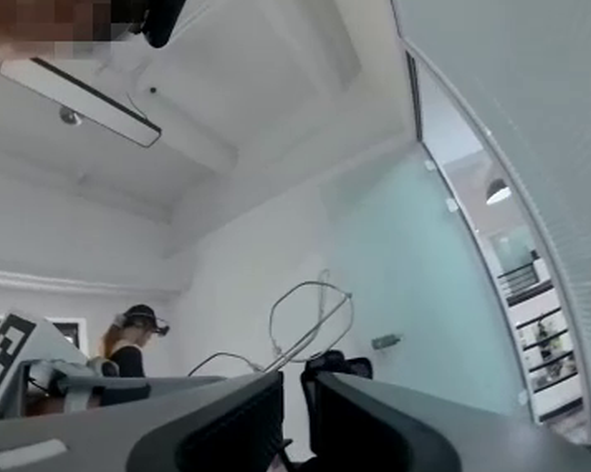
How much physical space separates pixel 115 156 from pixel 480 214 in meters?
4.824

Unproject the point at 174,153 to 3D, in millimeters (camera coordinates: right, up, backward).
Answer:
(-1315, 909, -2534)

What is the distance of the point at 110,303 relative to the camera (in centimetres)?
223.7

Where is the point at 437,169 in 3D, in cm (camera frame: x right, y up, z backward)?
(105.0, 50.3, -167.4)

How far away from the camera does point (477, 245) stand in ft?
4.763

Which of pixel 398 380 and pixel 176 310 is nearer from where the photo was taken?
pixel 398 380

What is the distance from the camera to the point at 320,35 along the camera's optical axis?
5.989ft

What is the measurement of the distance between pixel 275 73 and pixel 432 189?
1740 millimetres

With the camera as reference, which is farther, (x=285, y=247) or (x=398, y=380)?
(x=285, y=247)

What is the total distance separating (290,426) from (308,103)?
10.032 ft

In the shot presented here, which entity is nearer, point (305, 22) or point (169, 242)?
point (305, 22)

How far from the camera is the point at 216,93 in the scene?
216.7 cm

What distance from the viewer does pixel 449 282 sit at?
149.0 centimetres

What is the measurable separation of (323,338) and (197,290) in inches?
58.79

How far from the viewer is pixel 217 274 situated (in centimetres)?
247.0

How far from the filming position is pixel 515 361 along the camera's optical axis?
1175 millimetres

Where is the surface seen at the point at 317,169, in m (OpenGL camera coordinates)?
(0.192, 0.599, -2.215)

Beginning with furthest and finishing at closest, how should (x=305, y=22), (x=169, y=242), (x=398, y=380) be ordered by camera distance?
1. (x=169, y=242)
2. (x=305, y=22)
3. (x=398, y=380)

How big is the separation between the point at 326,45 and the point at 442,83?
152.5 centimetres

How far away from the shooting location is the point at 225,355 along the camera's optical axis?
2165 millimetres

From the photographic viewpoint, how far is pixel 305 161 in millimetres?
2305

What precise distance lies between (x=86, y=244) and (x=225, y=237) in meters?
1.517

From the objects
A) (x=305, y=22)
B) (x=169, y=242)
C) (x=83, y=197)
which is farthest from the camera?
(x=169, y=242)
